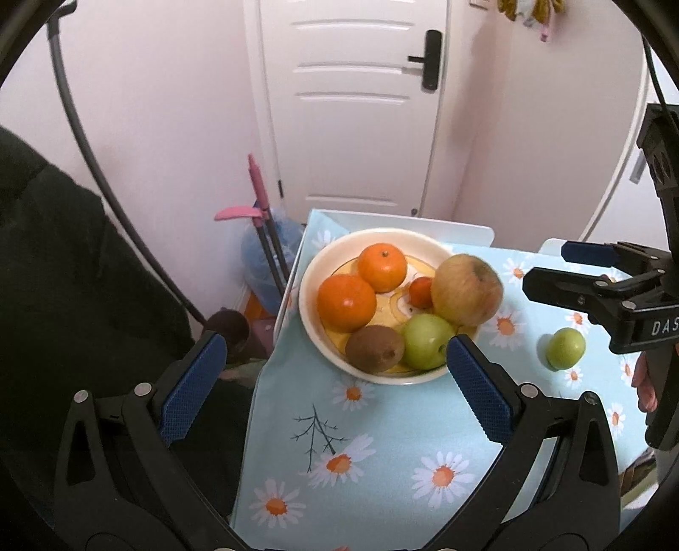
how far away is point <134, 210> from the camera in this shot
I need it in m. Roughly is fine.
About 0.48m.
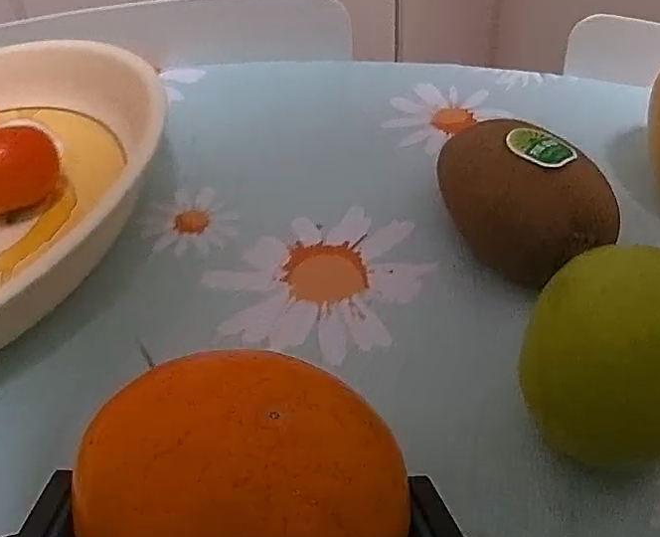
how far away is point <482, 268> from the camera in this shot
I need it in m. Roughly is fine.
About 0.18m.
